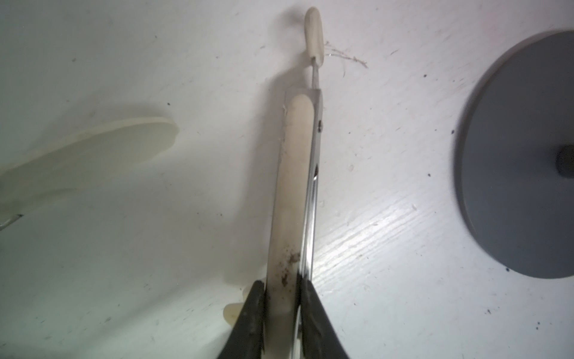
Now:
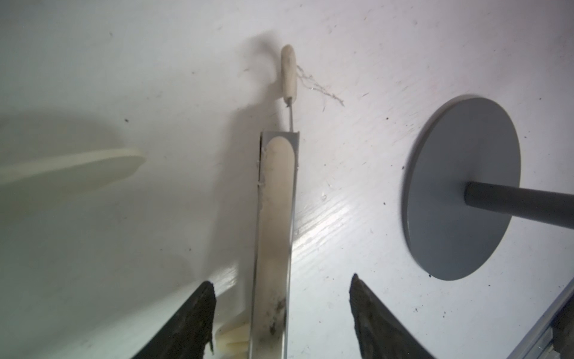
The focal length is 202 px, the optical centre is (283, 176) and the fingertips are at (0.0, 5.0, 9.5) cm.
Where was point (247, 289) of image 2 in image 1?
[266, 244]
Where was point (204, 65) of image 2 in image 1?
[227, 48]
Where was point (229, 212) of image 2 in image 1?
[255, 181]
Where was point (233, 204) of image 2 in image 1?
[258, 173]
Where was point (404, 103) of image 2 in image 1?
[449, 54]
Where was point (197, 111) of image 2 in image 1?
[222, 90]
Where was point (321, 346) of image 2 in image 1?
[358, 332]
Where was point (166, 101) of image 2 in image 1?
[198, 84]
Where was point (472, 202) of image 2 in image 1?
[569, 173]
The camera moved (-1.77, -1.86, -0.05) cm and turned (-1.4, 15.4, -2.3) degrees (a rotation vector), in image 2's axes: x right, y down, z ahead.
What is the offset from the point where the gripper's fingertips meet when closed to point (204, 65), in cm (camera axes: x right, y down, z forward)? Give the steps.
In image 1: (227, 48)
Lens distortion: small
Without the rotation = (227, 48) rotated by (1.4, -15.4, 2.3) degrees = (167, 21)
Shift in y = 21 − 65 = -44 px
Pixels from centre = 21 − 176 = -155 px
Depth = (focal length × move down − pixels from centre × move ahead) ÷ shift = (202 × (-1.86) − (-155) × (-0.05)) ÷ (-44) = (-375.72 − 7.75) ÷ (-44) = -383.47 ÷ (-44) = 8.7 cm
Right of the camera ≈ -3.4 cm
Down from the camera ≈ -4.5 cm
From the fingertips = (right, down, depth) − fingertips = (-3.4, -4.5, 8.7) − (0.0, 5.0, 9.5) = (-3.4, -9.5, -0.8) cm
Between the fingers? no
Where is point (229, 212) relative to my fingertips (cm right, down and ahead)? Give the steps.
In image 1: (255, 181)
Lens distortion: small
Without the rotation = (255, 181) rotated by (1.4, -15.4, 2.3) degrees = (196, 174)
Shift in y = 174 − 212 = -38 px
Pixels from centre = 174 − 176 = -2 px
Depth = (focal length × move down − pixels from centre × move ahead) ÷ shift = (202 × (-1.86) − (-2) × (-0.05)) ÷ (-38) = (-375.72 − 0.1) ÷ (-38) = -375.82 ÷ (-38) = 9.9 cm
Right of the camera ≈ -2.7 cm
Down from the camera ≈ 1.6 cm
From the fingertips = (right, down, depth) − fingertips = (-2.7, 1.6, 9.9) − (0.0, 5.0, 9.5) = (-2.7, -3.4, 0.4) cm
Between the fingers? no
